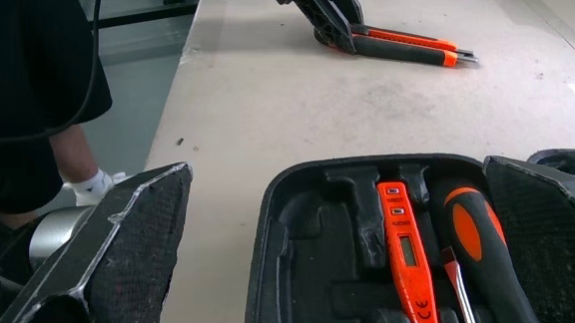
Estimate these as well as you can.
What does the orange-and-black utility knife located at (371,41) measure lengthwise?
~109 millimetres
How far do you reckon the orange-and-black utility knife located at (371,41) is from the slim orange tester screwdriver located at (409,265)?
~213 millimetres
